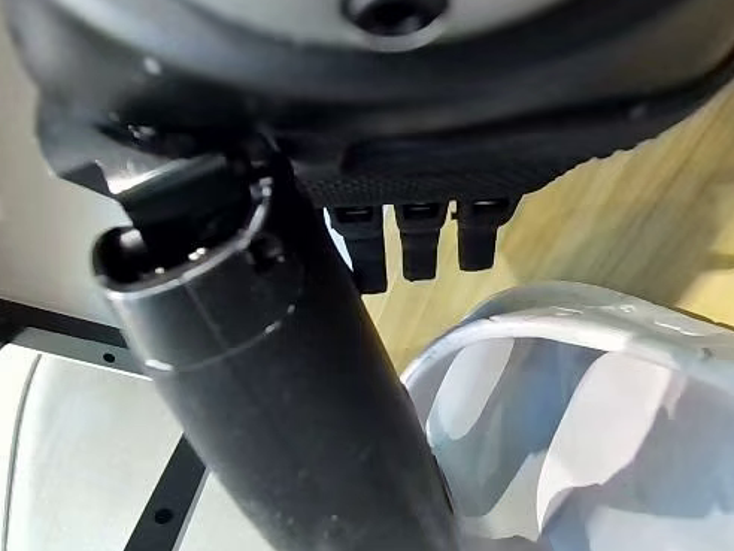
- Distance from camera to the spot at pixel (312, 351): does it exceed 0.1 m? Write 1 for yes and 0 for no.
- 0
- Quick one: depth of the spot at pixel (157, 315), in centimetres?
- 5.2 cm
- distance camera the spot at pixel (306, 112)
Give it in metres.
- 0.051 m
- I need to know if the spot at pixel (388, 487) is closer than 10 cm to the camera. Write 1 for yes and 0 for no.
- 1
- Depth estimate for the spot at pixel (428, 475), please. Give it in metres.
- 0.081 m
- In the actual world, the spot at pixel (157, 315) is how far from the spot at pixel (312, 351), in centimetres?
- 2.0 cm
